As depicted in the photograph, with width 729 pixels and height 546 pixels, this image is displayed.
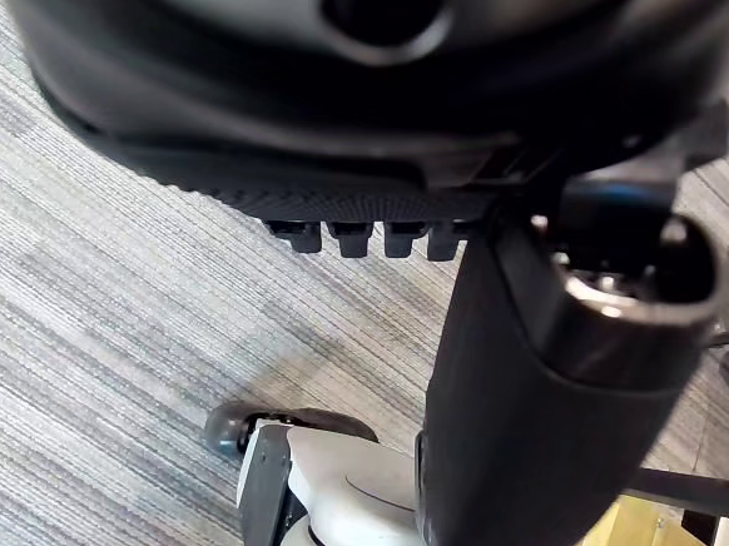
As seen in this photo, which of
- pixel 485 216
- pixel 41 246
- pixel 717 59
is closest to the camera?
pixel 717 59

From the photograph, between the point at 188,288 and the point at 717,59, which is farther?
the point at 188,288

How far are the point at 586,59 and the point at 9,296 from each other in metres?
0.575

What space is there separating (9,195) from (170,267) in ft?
0.625

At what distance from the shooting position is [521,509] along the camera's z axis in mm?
60

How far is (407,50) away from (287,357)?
0.455 metres

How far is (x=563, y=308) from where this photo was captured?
0.045 metres

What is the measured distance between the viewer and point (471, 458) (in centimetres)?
6.2

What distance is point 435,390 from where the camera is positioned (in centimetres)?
7.8

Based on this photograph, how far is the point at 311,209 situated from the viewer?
6.9 centimetres

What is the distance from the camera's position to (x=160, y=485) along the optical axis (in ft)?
1.374

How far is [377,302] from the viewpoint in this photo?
1.643 ft

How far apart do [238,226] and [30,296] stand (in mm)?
236

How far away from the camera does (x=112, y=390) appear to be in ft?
1.415

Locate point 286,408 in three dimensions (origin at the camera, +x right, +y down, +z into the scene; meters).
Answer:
(-0.095, 0.167, 0.455)

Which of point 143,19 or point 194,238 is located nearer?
point 143,19

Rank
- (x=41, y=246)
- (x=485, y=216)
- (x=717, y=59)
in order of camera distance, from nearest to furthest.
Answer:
(x=717, y=59), (x=485, y=216), (x=41, y=246)

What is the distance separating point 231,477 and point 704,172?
984 mm

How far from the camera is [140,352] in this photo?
0.443m

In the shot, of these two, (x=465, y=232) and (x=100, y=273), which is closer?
(x=465, y=232)

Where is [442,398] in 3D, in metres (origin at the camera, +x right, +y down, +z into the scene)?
(0.015, 0.025, 0.072)

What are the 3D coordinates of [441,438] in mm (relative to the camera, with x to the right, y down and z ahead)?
(15, 33, 72)
